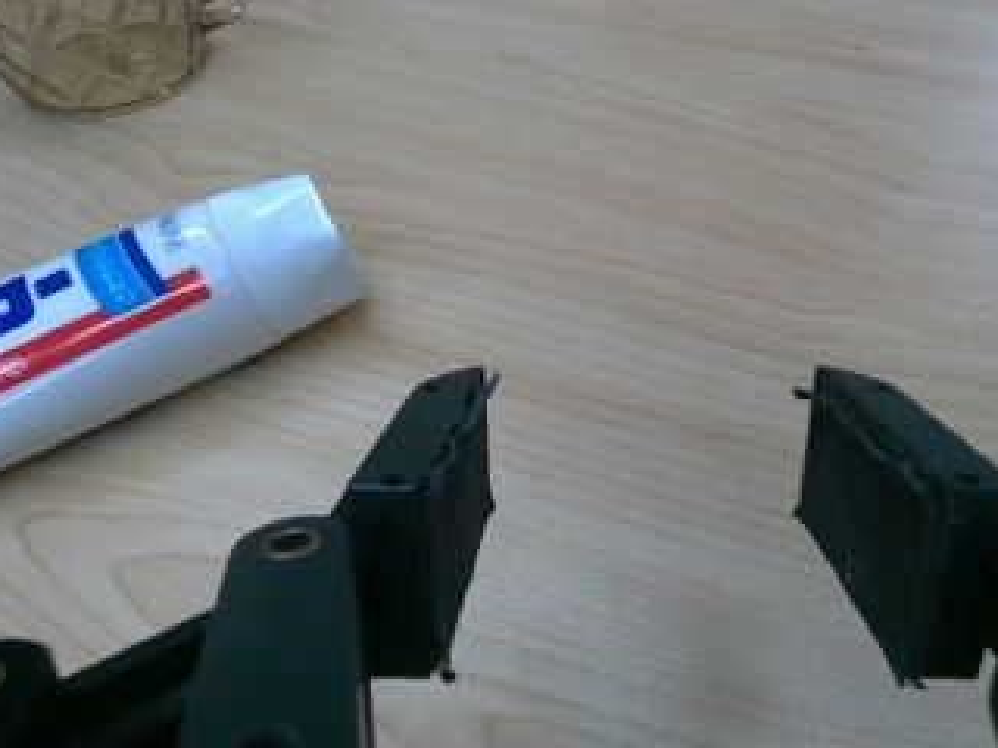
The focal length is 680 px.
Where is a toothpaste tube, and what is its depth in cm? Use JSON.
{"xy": [76, 341], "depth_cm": 15.0}
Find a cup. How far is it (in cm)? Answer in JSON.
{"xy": [95, 57], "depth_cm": 23.9}
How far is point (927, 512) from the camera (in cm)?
7.0
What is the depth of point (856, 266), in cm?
20.4
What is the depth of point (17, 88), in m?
0.246
